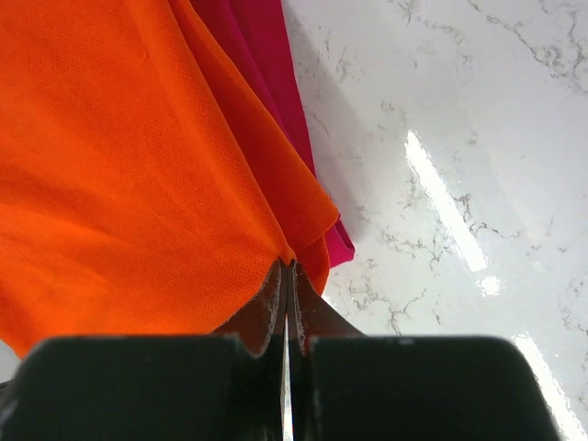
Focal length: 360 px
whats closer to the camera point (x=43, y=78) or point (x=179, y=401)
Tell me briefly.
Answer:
It looks like point (x=179, y=401) is nearer.
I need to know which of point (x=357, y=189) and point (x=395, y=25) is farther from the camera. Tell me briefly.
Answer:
The more distant is point (x=357, y=189).
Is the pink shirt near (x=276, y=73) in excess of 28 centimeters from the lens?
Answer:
No.
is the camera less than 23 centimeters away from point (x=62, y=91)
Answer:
Yes.
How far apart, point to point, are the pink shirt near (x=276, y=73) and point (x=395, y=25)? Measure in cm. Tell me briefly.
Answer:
I'd say 6.3 centimeters.
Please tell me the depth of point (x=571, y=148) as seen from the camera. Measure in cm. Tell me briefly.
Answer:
Around 17.4 centimeters.
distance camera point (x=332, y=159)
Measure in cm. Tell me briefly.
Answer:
I'd estimate 20.2 centimeters.
